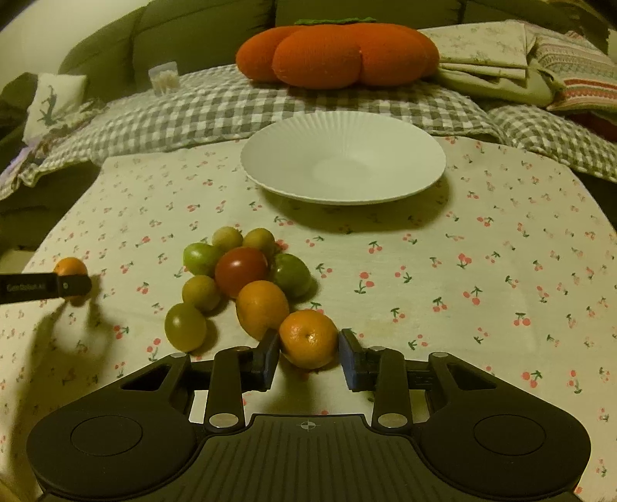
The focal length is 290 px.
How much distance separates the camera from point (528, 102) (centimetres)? 37.8 cm or so.
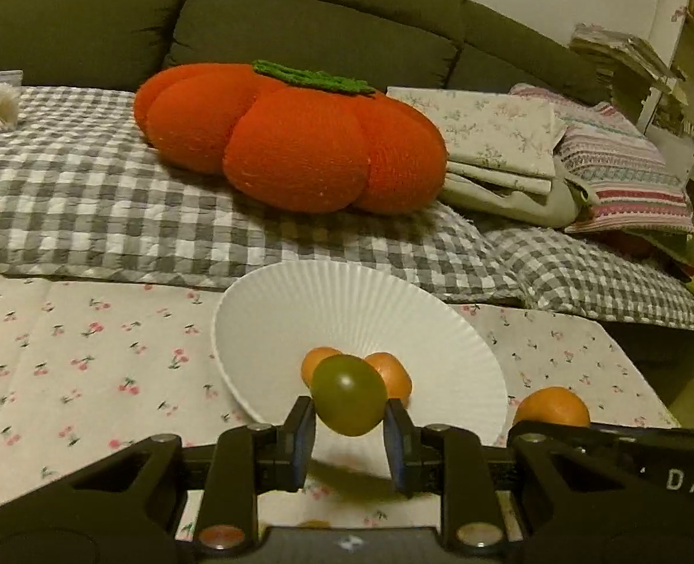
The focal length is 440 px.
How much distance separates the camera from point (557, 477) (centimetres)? 7.2 cm or so.
